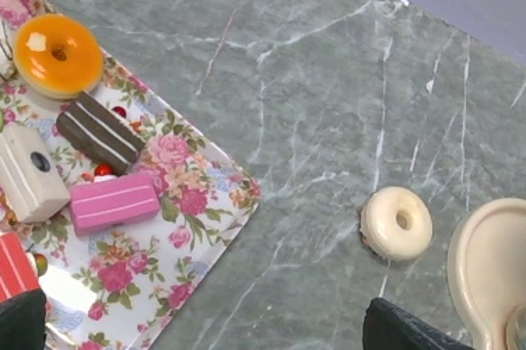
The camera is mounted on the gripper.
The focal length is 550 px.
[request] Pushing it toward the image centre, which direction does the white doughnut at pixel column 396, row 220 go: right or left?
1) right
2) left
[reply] 2
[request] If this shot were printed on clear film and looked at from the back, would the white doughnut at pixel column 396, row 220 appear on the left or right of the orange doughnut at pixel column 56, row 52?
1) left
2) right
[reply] 1
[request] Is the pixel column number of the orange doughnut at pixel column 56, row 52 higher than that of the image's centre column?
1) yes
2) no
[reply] 2
